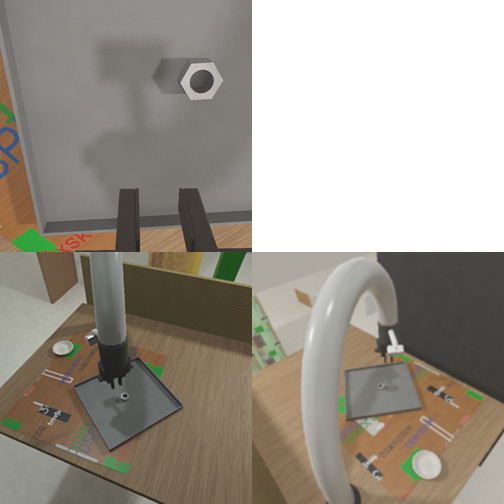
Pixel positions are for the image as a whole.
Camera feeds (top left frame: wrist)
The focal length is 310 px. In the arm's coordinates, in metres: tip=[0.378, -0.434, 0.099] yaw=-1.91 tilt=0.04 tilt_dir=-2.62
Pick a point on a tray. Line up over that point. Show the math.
Tray: at (142, 119)
Spot straight below the gripper: (143, 101)
Error right in the image ≈ 0.000 m
Error up in the image ≈ -0.015 m
Image right, in the arm's axes = (cos(yaw), sin(yaw)) = (cos(-1.91), sin(-1.91)) = (-0.333, -0.943)
Image up, in the arm's axes = (-sin(yaw), cos(yaw)) = (0.943, -0.333)
Move = error right × image right + error up × image up = 0.000 × (-0.333, -0.943) + (-0.015) × (0.943, -0.333) = (-0.014, 0.005) m
Goal = tip + move = (0.378, -0.434) + (-0.014, 0.005) = (0.364, -0.429) m
Distance to move = √((-0.014)² + 0.005²) = 0.015 m
Already lined up (within 0.02 m)? 0.015 < 0.02, so yes
